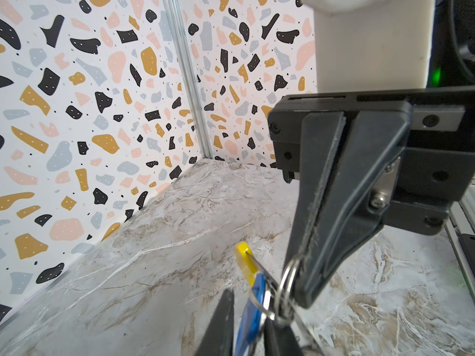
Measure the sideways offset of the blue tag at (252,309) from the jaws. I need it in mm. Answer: Right 3 mm
